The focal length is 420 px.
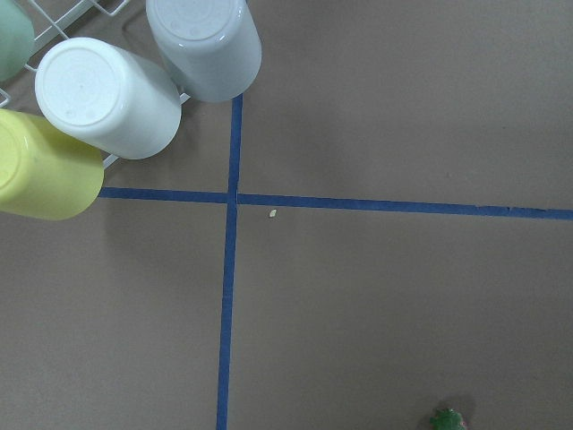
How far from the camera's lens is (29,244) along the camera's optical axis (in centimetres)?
38.9

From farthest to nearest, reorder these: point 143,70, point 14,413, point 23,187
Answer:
point 14,413 > point 143,70 > point 23,187

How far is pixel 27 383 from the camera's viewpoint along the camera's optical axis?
1.269ft

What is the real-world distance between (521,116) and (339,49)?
186 millimetres

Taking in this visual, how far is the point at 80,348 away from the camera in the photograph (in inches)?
15.29

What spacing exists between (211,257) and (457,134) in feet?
0.86

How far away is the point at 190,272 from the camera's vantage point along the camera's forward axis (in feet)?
1.28

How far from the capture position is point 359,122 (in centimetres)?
39.7

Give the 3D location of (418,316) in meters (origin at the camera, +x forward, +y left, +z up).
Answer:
(0.395, -0.125, -0.094)

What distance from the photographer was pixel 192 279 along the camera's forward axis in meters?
0.39

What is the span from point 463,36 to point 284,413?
0.40m

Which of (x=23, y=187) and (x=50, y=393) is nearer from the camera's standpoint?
(x=23, y=187)

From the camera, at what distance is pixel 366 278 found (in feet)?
1.29

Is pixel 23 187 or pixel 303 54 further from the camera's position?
pixel 303 54

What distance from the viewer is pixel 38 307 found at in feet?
1.27

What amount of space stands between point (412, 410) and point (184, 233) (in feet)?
0.89

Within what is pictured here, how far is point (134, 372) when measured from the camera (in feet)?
1.28

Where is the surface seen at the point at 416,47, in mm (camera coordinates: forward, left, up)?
(399, -124, 163)

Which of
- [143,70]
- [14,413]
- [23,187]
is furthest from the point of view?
[14,413]

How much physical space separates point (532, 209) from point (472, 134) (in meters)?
0.09

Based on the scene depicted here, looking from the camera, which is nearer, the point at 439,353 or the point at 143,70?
the point at 143,70

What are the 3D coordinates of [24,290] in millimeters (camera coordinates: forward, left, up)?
(388, 245, -68)

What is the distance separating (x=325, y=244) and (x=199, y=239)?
4.69 inches
